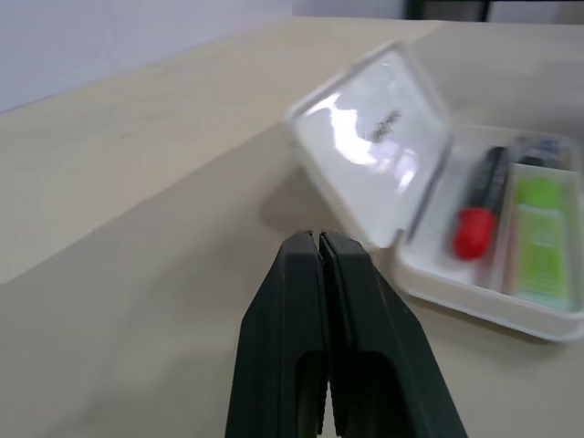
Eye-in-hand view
Camera-wise, the spot at pixel (128,201) or the spot at pixel (284,265), which is closer?
spot at pixel (284,265)

Camera-to-spot at pixel (100,59) range in inches? No need to be exact. Digits only.
22

If I'm looking through this camera, how far away is the spot at pixel (561,144) in inches? No need to be exact. Digits only.
11

What's the camera depth reading for the spot at pixel (438,174) in inches? No need to be exact. Digits only.
10

How far is the spot at pixel (113,213) from where the picture was taken in inches? No need to be exact. Digits only.
10

Please compute the straight-line distance between the spot at pixel (100,59) and the spot at pixel (128,201). [inches] No need to be exact. Digits only.
16

